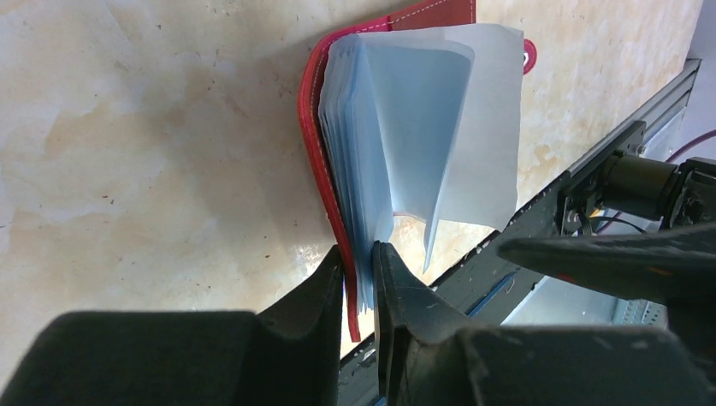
Estimate the distance between the camera and point <396, 222>. Use inches. Tell me briefly.
8.7 inches, roughly.
is point <5, 231> more distant from the lens than point <211, 359>
Write 1 for yes and 0 for no.
1
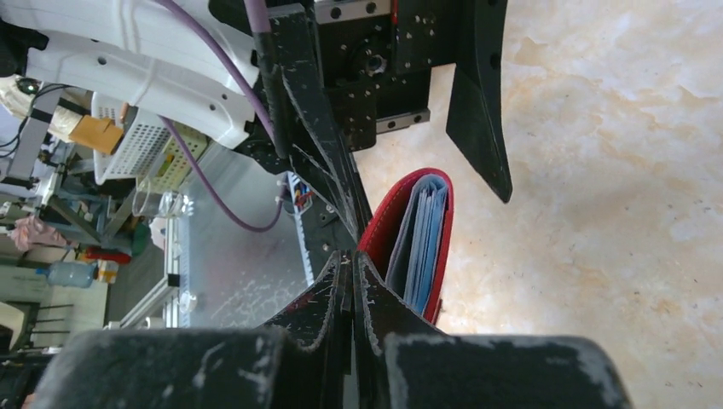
Estimate the distance between the camera and point <102, 285>. Use inches. Tell me briefly.
141.4 inches, roughly.
is point <225, 68> more distant from the lens than point <279, 22>
Write 1 for yes and 0 for no.
1
